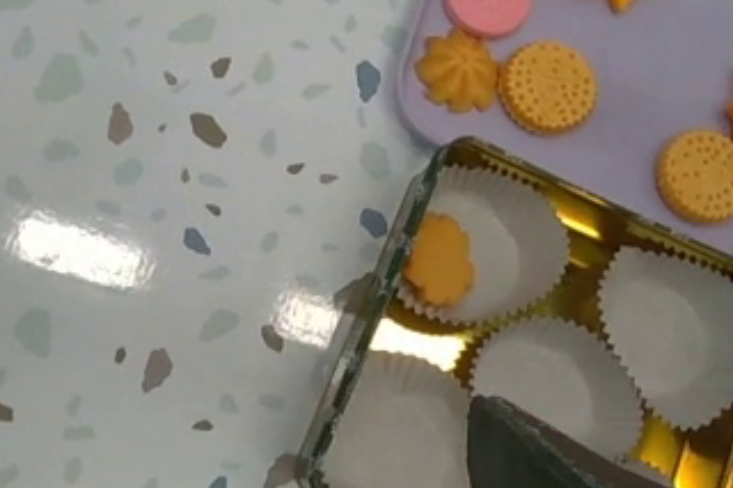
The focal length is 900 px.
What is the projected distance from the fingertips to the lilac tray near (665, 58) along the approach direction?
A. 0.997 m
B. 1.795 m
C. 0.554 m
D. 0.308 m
D
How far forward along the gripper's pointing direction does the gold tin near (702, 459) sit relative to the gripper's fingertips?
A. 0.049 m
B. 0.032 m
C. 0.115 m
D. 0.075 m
C
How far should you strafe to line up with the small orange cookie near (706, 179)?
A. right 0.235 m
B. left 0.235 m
A
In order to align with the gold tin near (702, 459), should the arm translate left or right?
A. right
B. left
A
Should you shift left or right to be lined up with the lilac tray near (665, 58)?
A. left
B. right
B
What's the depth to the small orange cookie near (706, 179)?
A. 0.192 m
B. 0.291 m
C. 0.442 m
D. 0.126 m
C
